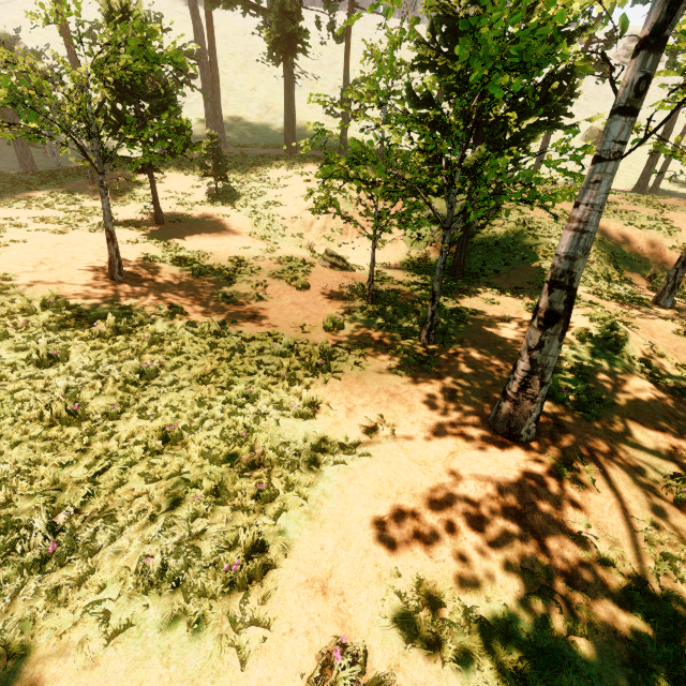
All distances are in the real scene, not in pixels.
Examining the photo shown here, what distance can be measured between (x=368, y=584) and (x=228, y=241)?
52.7 ft

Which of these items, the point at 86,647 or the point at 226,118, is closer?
the point at 86,647

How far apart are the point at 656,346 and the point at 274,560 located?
12629mm

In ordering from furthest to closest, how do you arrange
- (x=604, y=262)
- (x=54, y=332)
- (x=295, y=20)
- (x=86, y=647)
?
(x=295, y=20)
(x=604, y=262)
(x=54, y=332)
(x=86, y=647)

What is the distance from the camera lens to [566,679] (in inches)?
141

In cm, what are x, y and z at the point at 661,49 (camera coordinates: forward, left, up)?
(413, -384, 353)

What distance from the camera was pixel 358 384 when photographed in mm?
7840

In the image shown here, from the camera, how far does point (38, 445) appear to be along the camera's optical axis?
512cm

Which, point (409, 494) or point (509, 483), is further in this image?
point (509, 483)

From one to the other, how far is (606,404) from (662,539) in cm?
330

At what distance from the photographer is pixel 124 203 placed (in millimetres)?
20094

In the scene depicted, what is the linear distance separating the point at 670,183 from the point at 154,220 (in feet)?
200

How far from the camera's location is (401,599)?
154 inches

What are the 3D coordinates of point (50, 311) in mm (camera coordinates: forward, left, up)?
(8914, 7591, 822)

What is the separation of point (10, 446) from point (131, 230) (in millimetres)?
14063

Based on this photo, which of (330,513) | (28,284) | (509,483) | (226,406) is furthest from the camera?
(28,284)

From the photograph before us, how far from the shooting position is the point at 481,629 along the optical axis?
3.85 meters

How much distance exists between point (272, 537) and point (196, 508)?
42.2 inches

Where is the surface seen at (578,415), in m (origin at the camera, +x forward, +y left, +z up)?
(7.41, -5.08, -1.56)

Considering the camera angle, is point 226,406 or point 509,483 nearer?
point 509,483

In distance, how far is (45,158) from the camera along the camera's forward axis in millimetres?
32906

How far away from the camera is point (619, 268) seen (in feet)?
56.4

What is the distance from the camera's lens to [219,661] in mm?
3281
